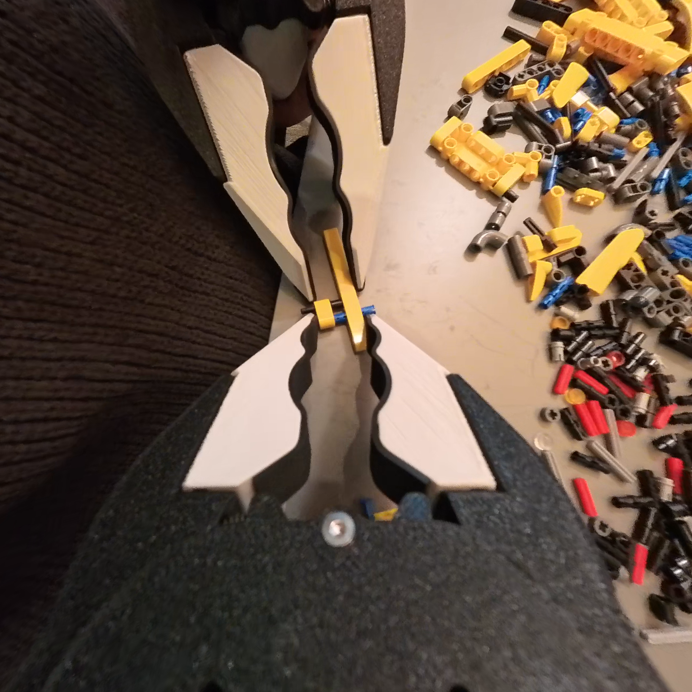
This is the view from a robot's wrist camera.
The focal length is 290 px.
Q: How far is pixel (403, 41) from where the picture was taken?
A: Estimated at 11 centimetres.
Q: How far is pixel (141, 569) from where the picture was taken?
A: Estimated at 5 centimetres.
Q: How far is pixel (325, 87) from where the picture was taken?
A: Estimated at 11 centimetres.
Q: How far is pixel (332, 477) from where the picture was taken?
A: Estimated at 14 centimetres.
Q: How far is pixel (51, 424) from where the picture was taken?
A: Estimated at 9 centimetres.
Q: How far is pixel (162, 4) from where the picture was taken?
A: Estimated at 10 centimetres.
